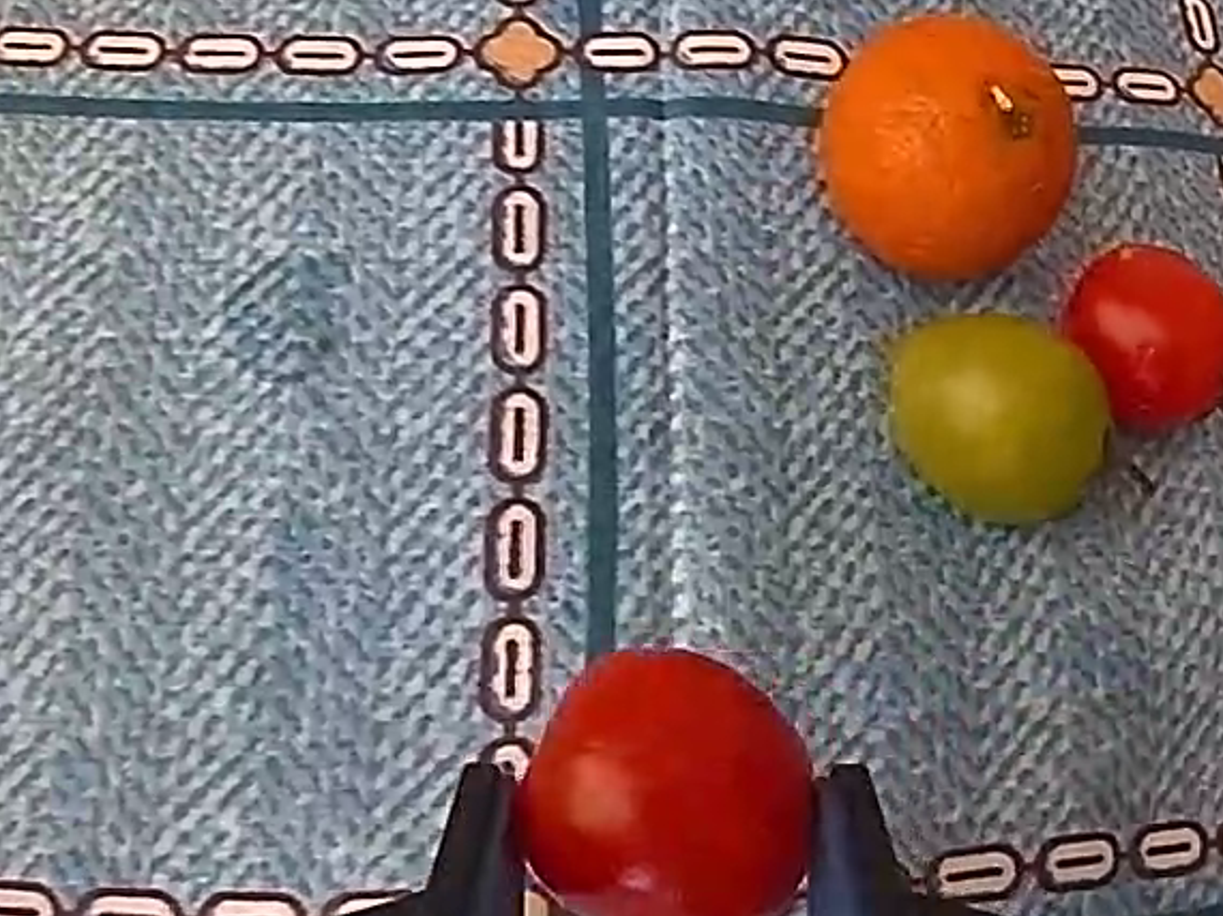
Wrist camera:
> Claim one: the red tomato at [661, 824] sits left of the green tomato at [998, 417]. Claim two: the red tomato at [661, 824] sits right of the green tomato at [998, 417]. Which claim is true, the second claim or the first claim?
the first claim
> Would shifting the red tomato at [661, 824] a little to the left in the picture bring it closer to the green tomato at [998, 417] there?
no
> If a waterline drawn on the image rose steadily from its bottom edge, which of the red tomato at [661, 824] or the green tomato at [998, 417] would it reach last?
the green tomato
> When a scanner sweeps this picture from top to bottom, does it reach the green tomato at [998, 417] later than the red tomato at [661, 824]?
no
